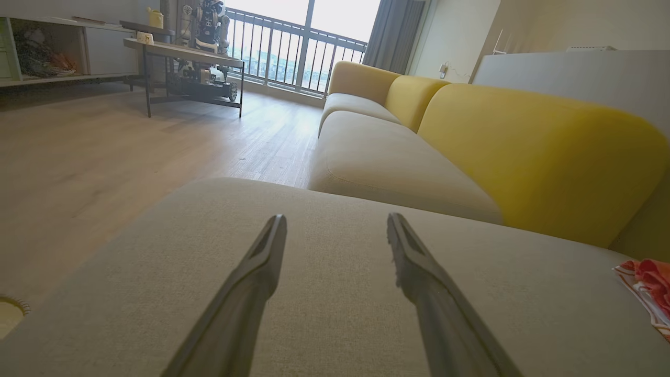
I need to know which of the spot at pixel x=221, y=204 and the yellow sofa located at x=523, y=157 is farther from the camera.
The yellow sofa located at x=523, y=157.

Which one is deeper in the image, the spot at pixel x=401, y=55 or the spot at pixel x=612, y=355?
The spot at pixel x=401, y=55.

The spot at pixel x=149, y=311 vs the spot at pixel x=430, y=299, which is nearer the lens?
The spot at pixel x=430, y=299.

please estimate depth for the spot at pixel x=289, y=135
Give it in centimeters.
211.6 cm.

How much is the distance from the yellow sofa located at x=523, y=157 to the spot at pixel x=430, y=299, in centimeters?
89.5 cm.

What's the 3D distance the spot at pixel x=401, y=55 to the spot at pixel x=289, y=135, in centimeters?
232.4 cm.

How far does the camera sit from the spot at pixel x=291, y=137, in centimeters?
206.9 cm.

